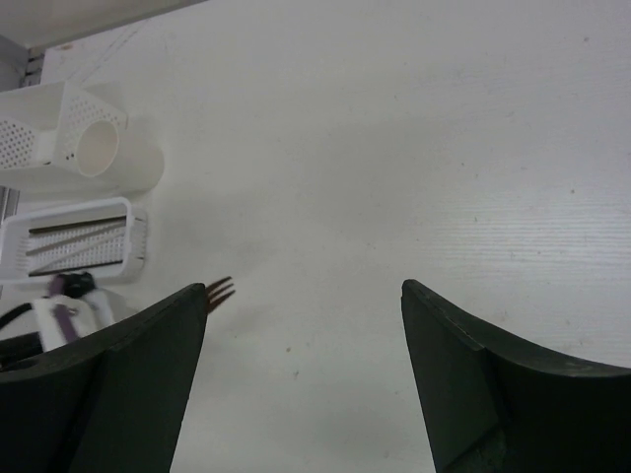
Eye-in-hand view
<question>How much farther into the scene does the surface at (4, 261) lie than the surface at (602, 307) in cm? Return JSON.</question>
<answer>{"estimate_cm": 26.2}</answer>
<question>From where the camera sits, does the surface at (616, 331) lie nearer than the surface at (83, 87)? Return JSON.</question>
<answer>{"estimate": true}</answer>
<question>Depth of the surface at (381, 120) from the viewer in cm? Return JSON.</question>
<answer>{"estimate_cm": 43.8}</answer>
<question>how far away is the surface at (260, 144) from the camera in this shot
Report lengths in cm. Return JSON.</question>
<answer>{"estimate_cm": 49.3}</answer>
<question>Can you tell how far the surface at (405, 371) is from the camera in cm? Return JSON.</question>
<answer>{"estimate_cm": 38.2}</answer>
